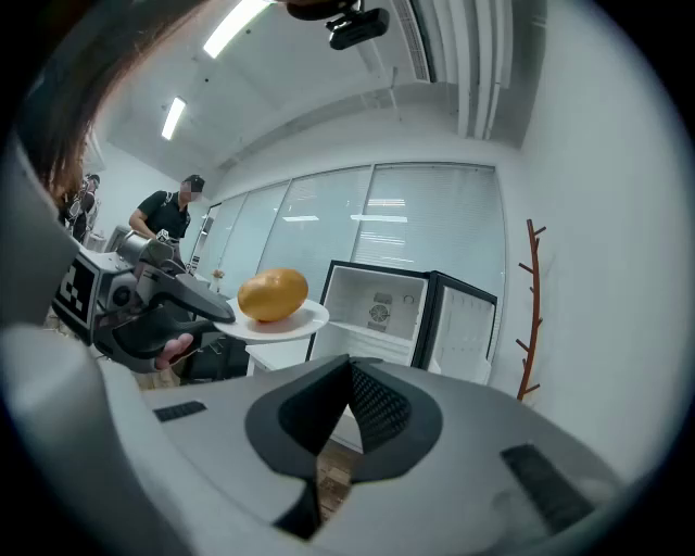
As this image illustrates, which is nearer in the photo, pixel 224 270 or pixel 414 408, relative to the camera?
pixel 414 408

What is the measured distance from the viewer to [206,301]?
133 millimetres

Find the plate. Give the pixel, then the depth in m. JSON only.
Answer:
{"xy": [295, 323], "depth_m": 0.186}

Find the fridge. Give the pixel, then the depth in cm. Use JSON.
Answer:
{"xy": [380, 308], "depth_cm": 75.6}

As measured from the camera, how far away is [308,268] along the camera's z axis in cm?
137.7

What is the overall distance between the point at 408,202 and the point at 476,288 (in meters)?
0.880

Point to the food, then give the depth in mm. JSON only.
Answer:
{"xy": [272, 292], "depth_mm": 168}

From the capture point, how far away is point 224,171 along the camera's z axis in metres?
3.221

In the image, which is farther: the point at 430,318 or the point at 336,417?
the point at 430,318

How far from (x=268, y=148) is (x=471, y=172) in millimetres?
3344

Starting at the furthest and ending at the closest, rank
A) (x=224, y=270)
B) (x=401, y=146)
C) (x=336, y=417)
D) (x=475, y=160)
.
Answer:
(x=224, y=270) > (x=401, y=146) > (x=475, y=160) > (x=336, y=417)

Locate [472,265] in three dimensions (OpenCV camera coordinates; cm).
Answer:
(78.2, -6.5, 88.4)

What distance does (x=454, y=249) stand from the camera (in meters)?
0.952

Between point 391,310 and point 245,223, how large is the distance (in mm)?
2327

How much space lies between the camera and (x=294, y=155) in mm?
1973

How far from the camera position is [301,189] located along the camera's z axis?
1.707 metres

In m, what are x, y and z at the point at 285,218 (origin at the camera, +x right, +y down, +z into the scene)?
(-0.701, -0.632, 1.694)

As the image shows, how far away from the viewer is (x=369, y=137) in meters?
1.464

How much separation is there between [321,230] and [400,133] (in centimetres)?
130.5

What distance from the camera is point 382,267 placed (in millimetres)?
592
